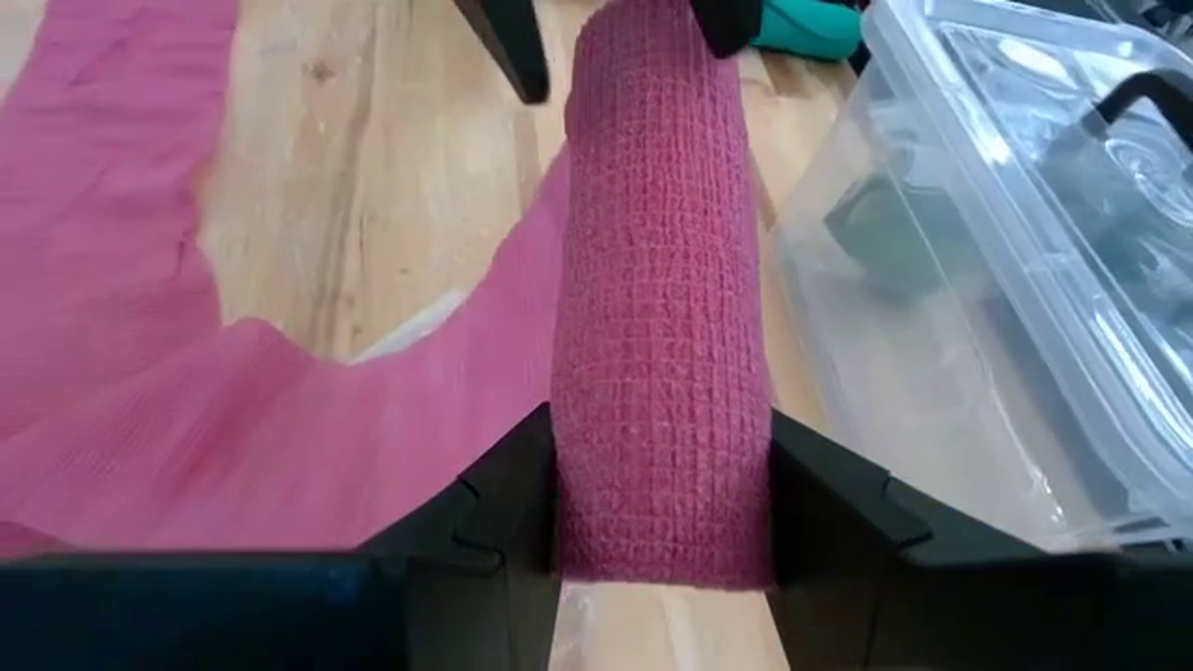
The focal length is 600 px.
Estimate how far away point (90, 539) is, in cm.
21.8
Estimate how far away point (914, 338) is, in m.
0.277
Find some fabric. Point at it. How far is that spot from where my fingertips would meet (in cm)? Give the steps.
Where the fingertips would meet: pixel (652, 433), depth ≈ 10.9 cm
Fabric: pixel (660, 384), depth ≈ 8.2 cm
Ahead = object depth - fingertip depth = 8.2 - 10.9 = -2.7 cm
Right of the fingertips ≈ -0.1 cm
Down from the fingertips ≈ -1.1 cm
Distance = √(ahead² + right² + down²) = √((-2.7)² + (-0.1)² + (-1.1)²) = 2.9 cm
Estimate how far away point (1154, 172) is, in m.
0.237
